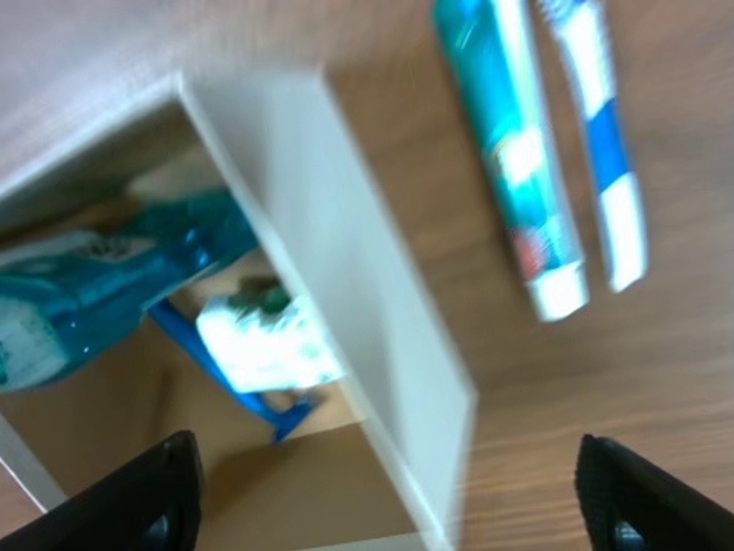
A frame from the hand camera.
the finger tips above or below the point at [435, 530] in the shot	above
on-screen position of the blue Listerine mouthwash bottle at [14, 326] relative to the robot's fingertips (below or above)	above
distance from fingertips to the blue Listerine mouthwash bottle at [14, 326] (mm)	125
